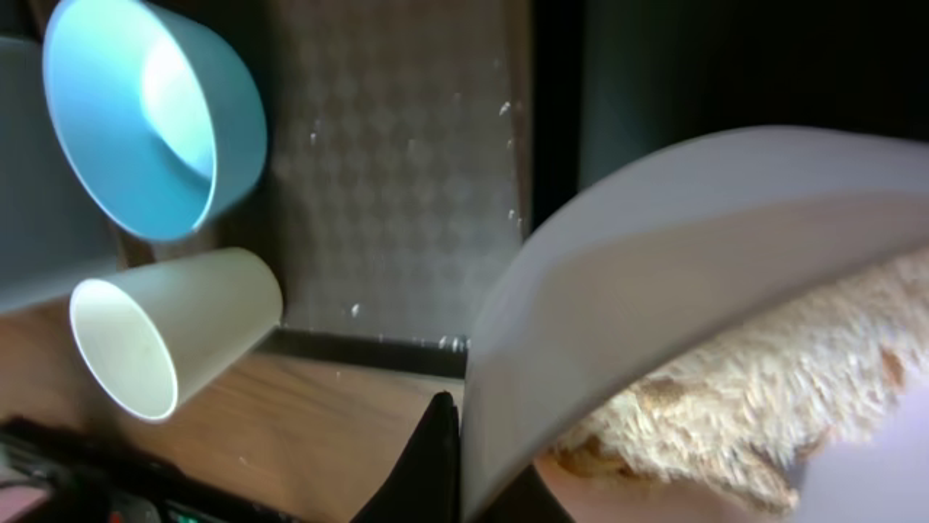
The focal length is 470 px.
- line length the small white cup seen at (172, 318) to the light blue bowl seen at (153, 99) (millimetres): 142
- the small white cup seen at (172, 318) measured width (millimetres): 66
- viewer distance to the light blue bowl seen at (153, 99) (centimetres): 28
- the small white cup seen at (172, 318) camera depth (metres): 0.22
